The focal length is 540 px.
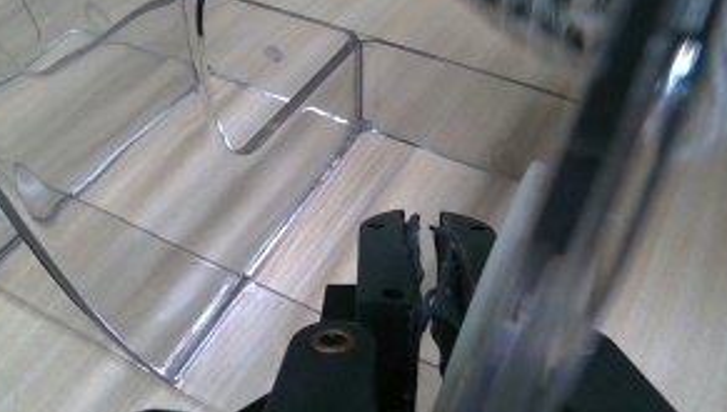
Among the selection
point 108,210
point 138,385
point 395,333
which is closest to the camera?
point 395,333

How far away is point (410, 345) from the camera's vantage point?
0.081 meters

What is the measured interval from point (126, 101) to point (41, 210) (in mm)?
61

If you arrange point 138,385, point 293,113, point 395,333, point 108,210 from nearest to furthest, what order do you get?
point 395,333 → point 138,385 → point 108,210 → point 293,113

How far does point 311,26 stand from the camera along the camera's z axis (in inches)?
10.44

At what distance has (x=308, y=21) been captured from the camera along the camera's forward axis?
268 millimetres

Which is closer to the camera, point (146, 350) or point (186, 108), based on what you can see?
point (146, 350)

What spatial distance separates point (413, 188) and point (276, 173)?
5.3 centimetres

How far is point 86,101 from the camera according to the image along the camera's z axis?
236 millimetres

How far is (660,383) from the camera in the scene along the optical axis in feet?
0.505

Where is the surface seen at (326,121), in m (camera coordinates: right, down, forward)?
(-0.015, -0.035, 0.225)

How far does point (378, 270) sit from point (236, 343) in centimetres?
9.1

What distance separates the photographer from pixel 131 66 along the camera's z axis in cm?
25.0

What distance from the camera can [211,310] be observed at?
173 mm

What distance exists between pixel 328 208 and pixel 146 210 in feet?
0.217

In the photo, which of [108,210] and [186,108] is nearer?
[108,210]

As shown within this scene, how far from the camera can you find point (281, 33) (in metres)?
0.263

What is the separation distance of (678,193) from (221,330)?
169 millimetres

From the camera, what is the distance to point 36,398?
15.6cm

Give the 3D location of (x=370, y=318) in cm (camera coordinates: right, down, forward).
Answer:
(0.1, 1.7, 8.2)

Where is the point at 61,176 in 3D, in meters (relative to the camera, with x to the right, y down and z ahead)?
(-0.115, -0.011, 0.210)

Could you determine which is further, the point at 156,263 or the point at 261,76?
the point at 261,76

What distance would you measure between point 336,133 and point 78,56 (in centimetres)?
13.1
